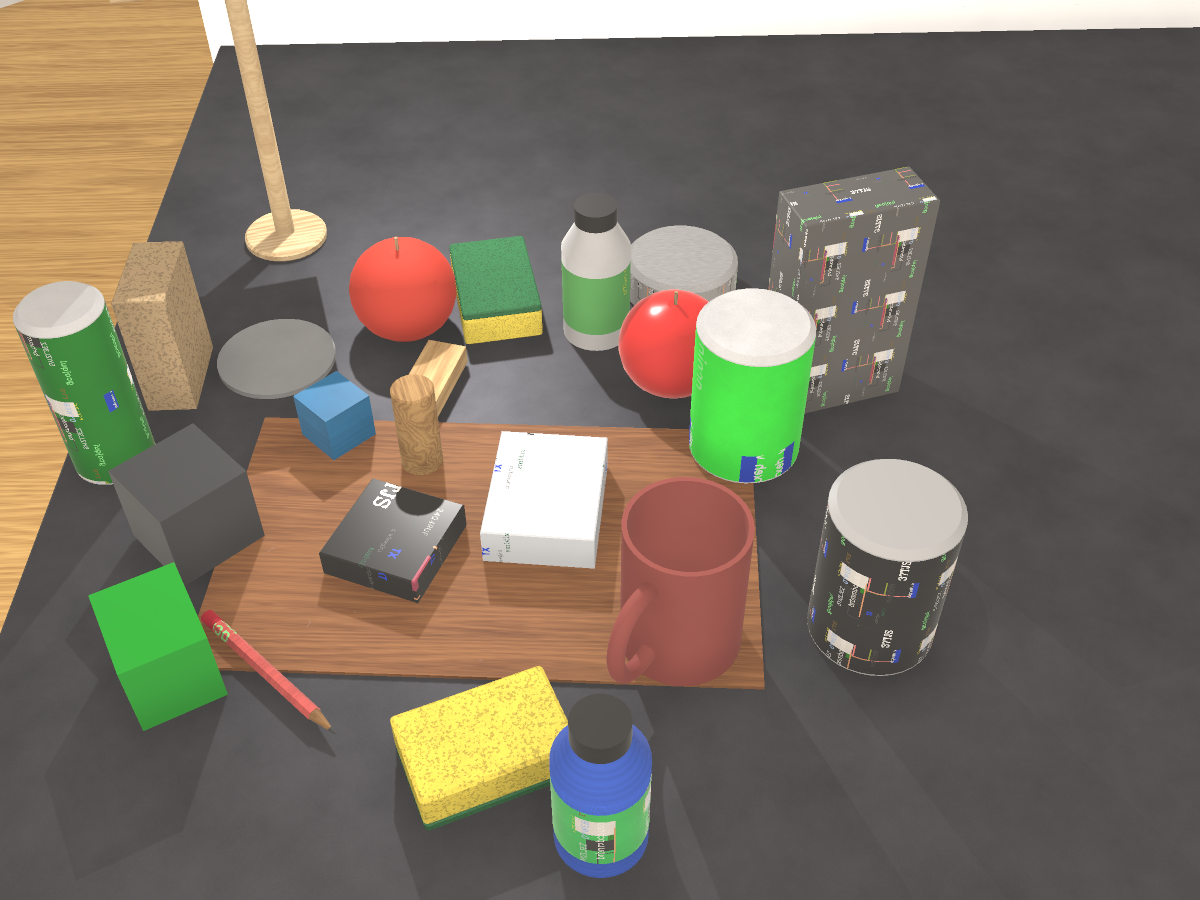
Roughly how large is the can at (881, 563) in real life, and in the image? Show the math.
True span ≈ 12.5 cm
Edge pixels: (850, 669), (912, 462)
Span in the image = sqrt((912 - 850)^2 + (669 - 462)^2) = 216 px
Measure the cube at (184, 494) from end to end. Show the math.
True span ≈ 8.2 cm
Edge pixels: (156, 444), (223, 561)
Span in the image = sqrt((223 - 156)^2 + (561 - 444)^2) = 135 px
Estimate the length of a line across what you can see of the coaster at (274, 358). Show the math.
True span ≈ 8.4 cm
Edge pixels: (219, 373), (334, 344)
Span in the image = sqrt((334 - 219)^2 + (373 - 344)^2) = 119 px
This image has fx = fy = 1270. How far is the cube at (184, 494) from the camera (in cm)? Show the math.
Depth = focal length * true span / span in the image = 1270 * 8.2 / 135 = 77.1 cm
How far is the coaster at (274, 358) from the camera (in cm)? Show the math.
Depth = focal length * true span / span in the image = 1270 * 8.4 / 119 = 89.6 cm
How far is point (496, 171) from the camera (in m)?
1.109
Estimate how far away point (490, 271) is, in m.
0.958
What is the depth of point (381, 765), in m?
0.693
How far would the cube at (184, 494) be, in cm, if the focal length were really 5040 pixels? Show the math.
Depth = focal length * true span / span in the image = 5040 * 8.2 / 135 = 306.1 cm
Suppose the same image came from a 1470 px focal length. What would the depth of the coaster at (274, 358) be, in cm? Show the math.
Depth = focal length * true span / span in the image = 1470 * 8.4 / 119 = 103.8 cm
